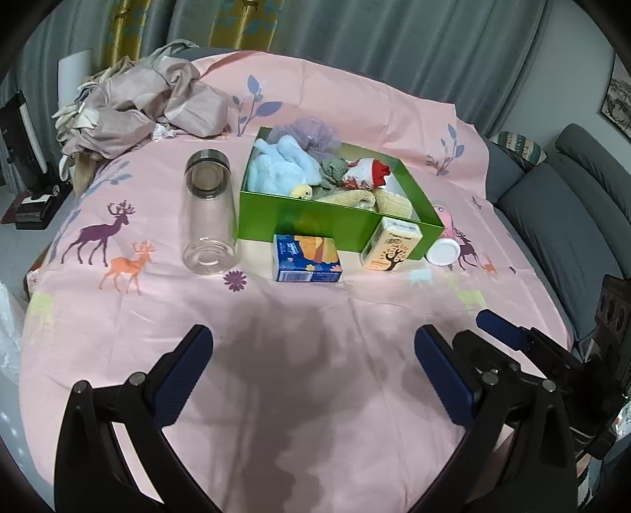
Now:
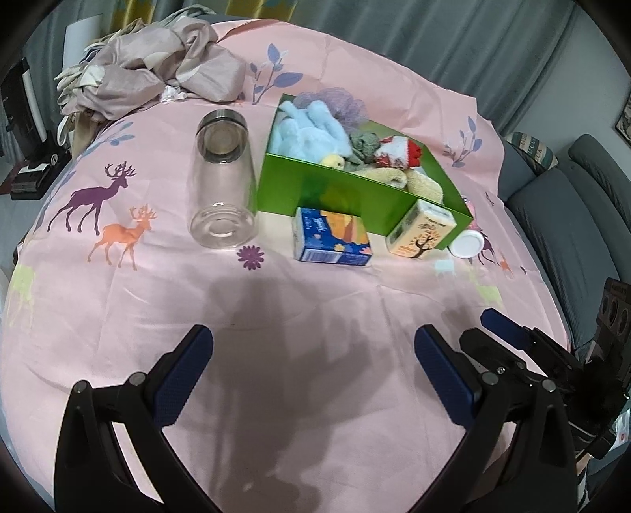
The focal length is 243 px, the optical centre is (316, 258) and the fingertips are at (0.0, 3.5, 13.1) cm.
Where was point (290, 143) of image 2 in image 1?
[263, 178]
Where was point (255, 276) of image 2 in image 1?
[239, 296]
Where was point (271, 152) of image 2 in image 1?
[246, 188]
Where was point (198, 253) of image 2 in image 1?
[191, 279]
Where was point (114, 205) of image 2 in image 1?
[119, 241]
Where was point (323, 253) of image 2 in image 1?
[297, 274]
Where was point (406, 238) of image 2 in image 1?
[375, 254]
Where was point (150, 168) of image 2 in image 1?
[147, 206]
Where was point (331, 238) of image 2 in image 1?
[303, 259]
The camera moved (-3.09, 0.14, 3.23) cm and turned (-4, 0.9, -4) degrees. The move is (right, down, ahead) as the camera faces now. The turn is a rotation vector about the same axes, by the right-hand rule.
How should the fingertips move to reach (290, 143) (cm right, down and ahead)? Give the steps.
Match in image 1: (263, 178)
Lens distortion: small
Without the rotation = (263, 178) rotated by (4, -0.9, 4) degrees = (264, 155)
Shift in x = 264 - 290 = -26 px
Pixels from centre = 264 - 316 = -52 px
Depth = (focal length * move right - pixels from centre * move ahead) / shift = (243 * (-3.09) - (-52) * 3.23) / (-26) = (-750.87 - (-167.96)) / (-26) = -582.91 / (-26) = 22.4 cm
Right of the camera ~ -2.7 cm
Down from the camera ~ -11.6 cm
Offset = (right, down, depth) - fingertips = (-2.7, -11.6, 22.4) - (0.0, 3.5, 13.1) = (-2.7, -15.1, 9.3) cm
If I closed now, would that point be between the fingertips? no
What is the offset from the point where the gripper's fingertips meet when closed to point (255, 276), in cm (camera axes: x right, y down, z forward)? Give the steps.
Match in image 1: (239, 296)
Lens distortion: too large to triangulate
Estimated depth ~ 19.9 cm
Right of the camera = (x - centre x) * depth / focal length = (255 - 316) * 19.9 / 243 = -5.0 cm
Down from the camera = (y - centre y) * depth / focal length = (276 - 258) * 19.9 / 243 = 1.5 cm
Offset = (right, down, depth) - fingertips = (-5.0, 1.5, 19.9) - (0.0, 3.5, 13.1) = (-5.0, -2.0, 6.8) cm
If I closed now, would that point be between the fingertips? no
